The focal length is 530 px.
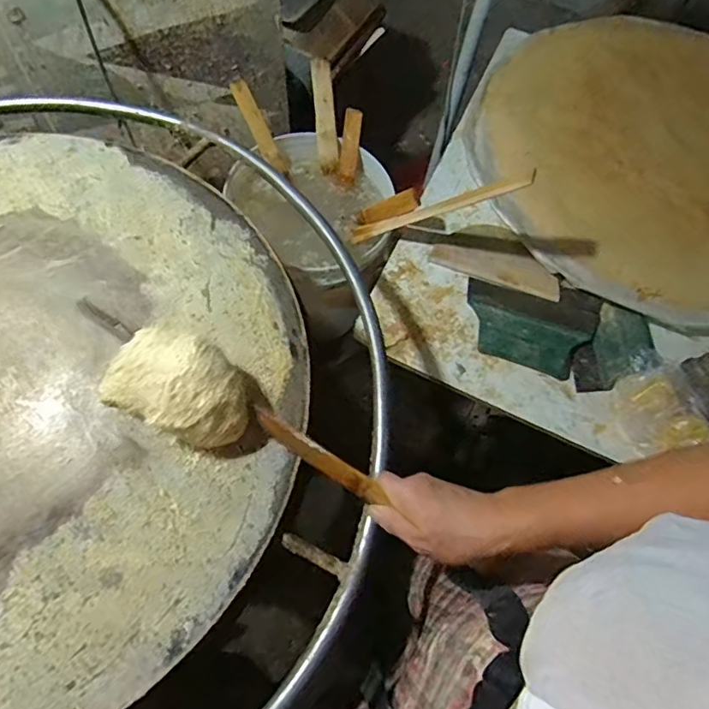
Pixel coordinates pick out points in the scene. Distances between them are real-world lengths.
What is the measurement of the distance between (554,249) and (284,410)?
535 millimetres

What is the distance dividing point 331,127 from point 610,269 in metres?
0.525

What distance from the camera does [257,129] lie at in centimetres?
88.2

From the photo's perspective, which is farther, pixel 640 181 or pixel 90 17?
pixel 640 181

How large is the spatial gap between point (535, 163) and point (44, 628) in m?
0.918

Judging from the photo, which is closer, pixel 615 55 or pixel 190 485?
pixel 190 485

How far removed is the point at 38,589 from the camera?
47.0 cm

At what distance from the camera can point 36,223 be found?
0.600 metres

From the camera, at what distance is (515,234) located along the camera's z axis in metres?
0.854

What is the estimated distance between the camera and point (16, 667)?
0.451 metres

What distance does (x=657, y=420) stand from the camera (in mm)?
725

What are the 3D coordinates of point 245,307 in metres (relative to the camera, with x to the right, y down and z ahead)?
(-0.121, -0.053, 0.589)

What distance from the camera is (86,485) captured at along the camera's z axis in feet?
1.658

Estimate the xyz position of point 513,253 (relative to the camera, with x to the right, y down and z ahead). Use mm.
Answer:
(255, -163, 850)

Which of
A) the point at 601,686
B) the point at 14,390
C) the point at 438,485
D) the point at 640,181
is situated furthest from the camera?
the point at 640,181

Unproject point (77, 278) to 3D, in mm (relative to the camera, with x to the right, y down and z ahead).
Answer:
(-302, -84, 576)

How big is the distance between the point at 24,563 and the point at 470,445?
1004mm

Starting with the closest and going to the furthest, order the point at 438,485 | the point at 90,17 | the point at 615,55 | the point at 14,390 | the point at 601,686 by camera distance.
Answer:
the point at 601,686 → the point at 438,485 → the point at 14,390 → the point at 90,17 → the point at 615,55

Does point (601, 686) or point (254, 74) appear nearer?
point (601, 686)

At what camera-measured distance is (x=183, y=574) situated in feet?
1.603

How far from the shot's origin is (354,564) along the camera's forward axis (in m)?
0.518

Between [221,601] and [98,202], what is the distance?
457mm

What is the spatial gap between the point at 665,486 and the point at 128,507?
45.2cm
